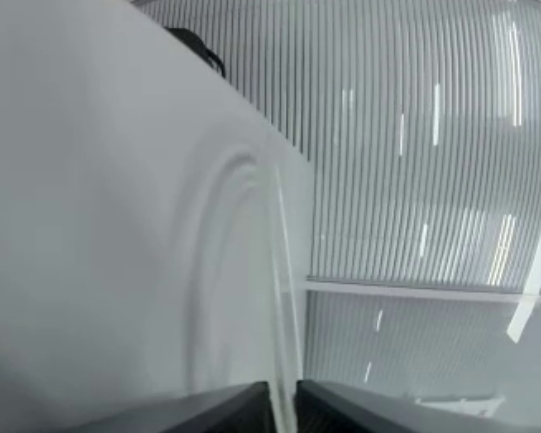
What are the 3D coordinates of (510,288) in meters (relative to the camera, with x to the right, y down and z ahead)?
(0.836, 0.214, 0.631)

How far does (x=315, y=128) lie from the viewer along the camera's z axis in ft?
2.347

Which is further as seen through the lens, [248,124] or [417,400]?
[417,400]

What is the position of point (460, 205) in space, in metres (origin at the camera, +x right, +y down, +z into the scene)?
(0.572, -0.052, 0.649)

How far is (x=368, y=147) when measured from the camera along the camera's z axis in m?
0.691

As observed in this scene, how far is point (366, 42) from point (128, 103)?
0.813 m

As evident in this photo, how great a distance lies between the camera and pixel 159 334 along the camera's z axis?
80 millimetres

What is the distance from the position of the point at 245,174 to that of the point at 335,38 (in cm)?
72.5

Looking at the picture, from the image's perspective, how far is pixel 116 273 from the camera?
64 millimetres

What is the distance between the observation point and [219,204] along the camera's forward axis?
0.467ft

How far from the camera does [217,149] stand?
131 millimetres

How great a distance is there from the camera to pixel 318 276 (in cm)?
78.1

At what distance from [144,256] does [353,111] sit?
739 millimetres

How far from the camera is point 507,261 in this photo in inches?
24.68

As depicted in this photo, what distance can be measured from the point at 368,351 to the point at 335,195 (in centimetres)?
57.3

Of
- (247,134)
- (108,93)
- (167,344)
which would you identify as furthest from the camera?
(247,134)

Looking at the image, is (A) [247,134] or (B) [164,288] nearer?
(B) [164,288]

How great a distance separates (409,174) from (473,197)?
22.2 cm

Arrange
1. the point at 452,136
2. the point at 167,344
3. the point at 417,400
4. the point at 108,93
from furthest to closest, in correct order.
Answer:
the point at 417,400, the point at 452,136, the point at 167,344, the point at 108,93

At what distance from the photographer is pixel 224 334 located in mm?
138

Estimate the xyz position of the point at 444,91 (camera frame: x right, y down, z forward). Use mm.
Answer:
(491, -381, 614)

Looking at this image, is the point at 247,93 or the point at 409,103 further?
the point at 247,93

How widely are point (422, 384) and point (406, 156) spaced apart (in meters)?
0.863
